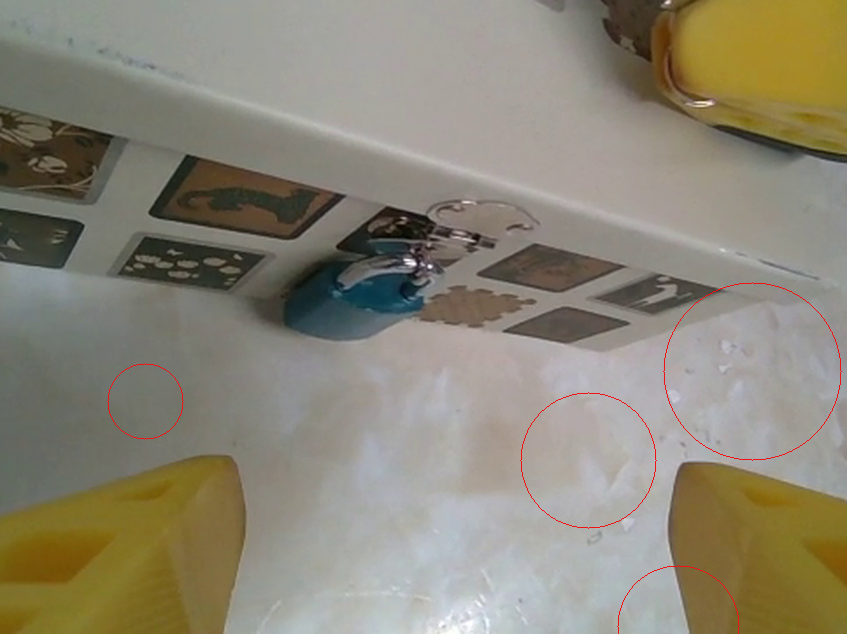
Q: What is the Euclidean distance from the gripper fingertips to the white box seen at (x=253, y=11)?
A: 0.073m
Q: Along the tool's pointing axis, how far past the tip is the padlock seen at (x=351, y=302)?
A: 0.058m
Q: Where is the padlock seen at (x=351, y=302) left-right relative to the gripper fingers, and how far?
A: left 0.023m
